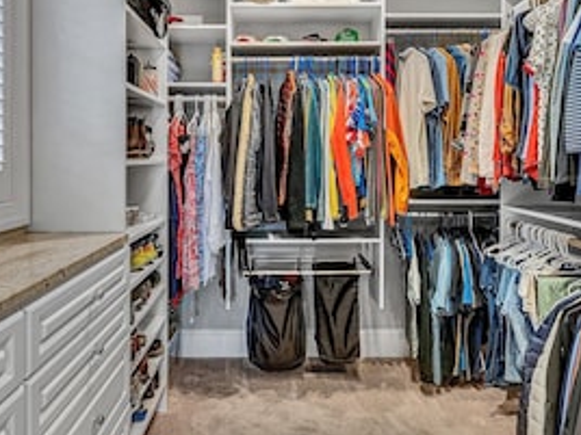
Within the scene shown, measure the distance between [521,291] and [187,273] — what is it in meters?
1.52

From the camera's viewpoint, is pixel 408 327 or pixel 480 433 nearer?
pixel 480 433

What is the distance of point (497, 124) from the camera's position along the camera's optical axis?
8.05 ft

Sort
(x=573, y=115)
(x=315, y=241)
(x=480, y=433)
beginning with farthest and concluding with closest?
(x=315, y=241), (x=480, y=433), (x=573, y=115)

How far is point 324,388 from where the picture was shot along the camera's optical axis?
2.99 metres

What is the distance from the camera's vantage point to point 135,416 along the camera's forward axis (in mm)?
2253

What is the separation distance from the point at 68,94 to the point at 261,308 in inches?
61.5

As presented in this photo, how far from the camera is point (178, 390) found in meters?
2.96

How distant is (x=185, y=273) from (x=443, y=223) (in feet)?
4.70

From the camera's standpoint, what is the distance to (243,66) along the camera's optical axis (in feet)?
10.5

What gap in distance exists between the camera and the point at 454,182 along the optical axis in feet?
9.74

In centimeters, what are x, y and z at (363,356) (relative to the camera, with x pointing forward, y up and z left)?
(345, -79, -42)

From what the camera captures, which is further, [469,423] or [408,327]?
[408,327]

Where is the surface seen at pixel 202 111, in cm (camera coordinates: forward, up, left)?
(300, 57, 47)

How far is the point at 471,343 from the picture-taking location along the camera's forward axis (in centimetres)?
300

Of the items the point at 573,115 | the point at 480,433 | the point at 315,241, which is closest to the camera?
the point at 573,115

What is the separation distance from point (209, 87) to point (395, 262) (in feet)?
4.82

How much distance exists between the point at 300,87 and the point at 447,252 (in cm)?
110

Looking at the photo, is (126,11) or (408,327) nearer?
(126,11)

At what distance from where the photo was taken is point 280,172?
9.47 ft

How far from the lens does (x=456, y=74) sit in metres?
2.91

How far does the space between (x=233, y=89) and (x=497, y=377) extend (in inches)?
77.6

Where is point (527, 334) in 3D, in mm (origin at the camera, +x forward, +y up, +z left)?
(2391, -461, -953)
